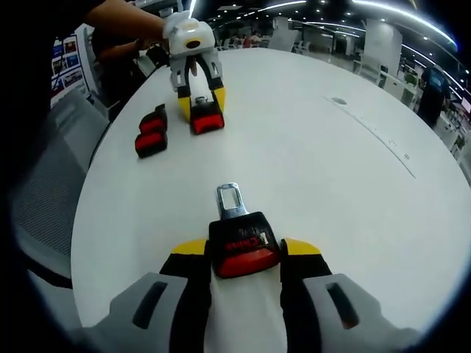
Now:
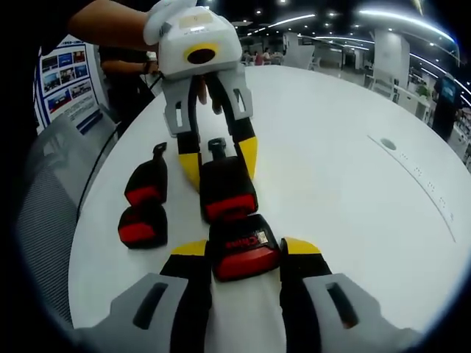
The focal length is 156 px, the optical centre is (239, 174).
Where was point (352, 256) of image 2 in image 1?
[285, 151]
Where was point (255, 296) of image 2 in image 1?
[216, 166]
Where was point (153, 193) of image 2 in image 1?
[159, 123]
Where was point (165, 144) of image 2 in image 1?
[163, 104]
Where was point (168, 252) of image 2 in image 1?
[166, 153]
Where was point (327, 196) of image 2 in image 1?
[270, 122]
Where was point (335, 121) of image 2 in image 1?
[293, 86]
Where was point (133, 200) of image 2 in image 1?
[145, 129]
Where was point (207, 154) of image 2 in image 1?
[194, 103]
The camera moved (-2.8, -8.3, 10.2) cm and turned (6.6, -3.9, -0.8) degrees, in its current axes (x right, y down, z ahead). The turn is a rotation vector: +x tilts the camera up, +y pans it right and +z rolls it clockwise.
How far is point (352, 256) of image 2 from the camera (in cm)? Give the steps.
Same point in image 1: (285, 151)
Lens distortion: too large to triangulate
Estimated depth ≈ 10.1 cm
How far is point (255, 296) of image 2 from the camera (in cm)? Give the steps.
Same point in image 1: (216, 166)
Lens distortion: too large to triangulate
Estimated depth ≈ 9.3 cm
